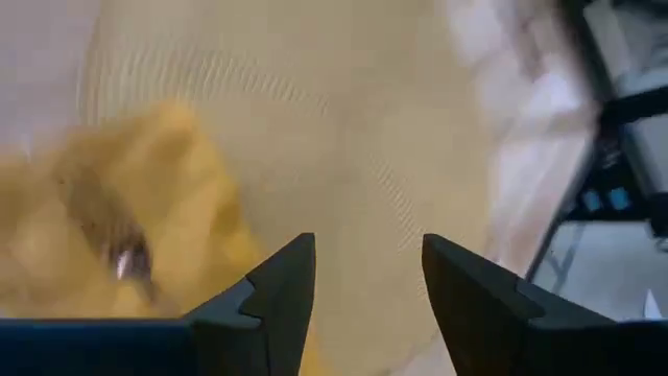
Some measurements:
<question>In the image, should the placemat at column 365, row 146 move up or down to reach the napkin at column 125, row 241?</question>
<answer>down</answer>
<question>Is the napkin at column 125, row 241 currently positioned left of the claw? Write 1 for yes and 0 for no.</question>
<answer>1</answer>
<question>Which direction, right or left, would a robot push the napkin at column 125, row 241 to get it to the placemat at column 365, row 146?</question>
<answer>right</answer>
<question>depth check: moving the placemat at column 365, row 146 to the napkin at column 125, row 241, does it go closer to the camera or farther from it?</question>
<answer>closer</answer>
